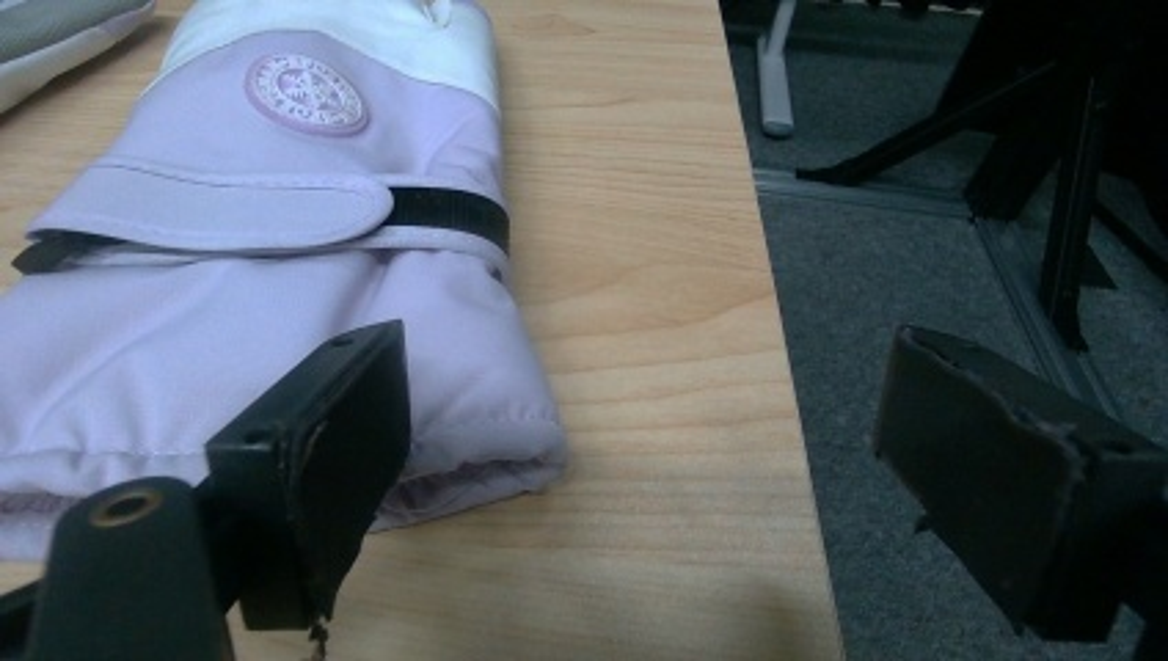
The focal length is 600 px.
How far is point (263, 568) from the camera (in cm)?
6.4
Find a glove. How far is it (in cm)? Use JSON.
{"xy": [282, 218], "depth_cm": 12.8}
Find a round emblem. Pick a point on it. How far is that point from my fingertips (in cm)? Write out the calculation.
Where the fingertips would meet: pixel (630, 364), depth ~ 11.2 cm
Round emblem: pixel (298, 89), depth ~ 15.7 cm
Forward = object depth - fingertip depth = 15.7 - 11.2 = 4.5 cm
Right of the fingertips ~ -8.4 cm
Down from the fingertips ~ -7.0 cm
Straight-line distance = sqrt(forward**2 + right**2 + down**2) = sqrt(4.5**2 + (-8.4)**2 + (-7.0)**2) = 11.8 cm
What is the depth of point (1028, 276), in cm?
113.4
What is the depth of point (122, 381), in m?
0.10
